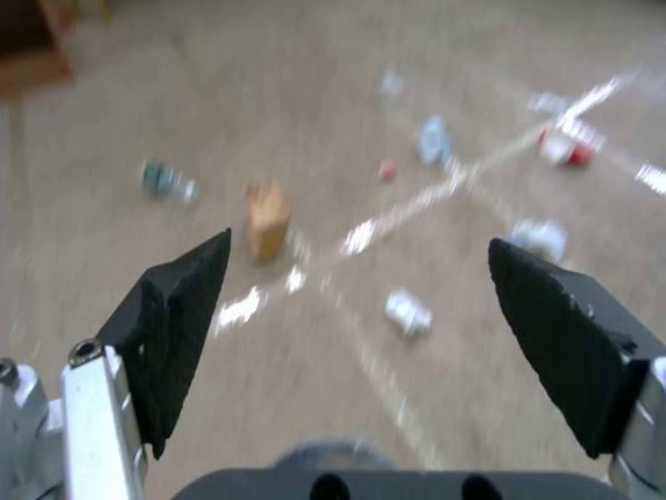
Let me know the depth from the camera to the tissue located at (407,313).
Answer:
73.8 cm
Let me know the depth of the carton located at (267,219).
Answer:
81.0 cm
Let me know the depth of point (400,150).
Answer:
111.4 cm
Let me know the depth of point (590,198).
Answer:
100.6 cm
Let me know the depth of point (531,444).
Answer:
61.3 cm
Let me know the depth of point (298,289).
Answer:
79.5 cm
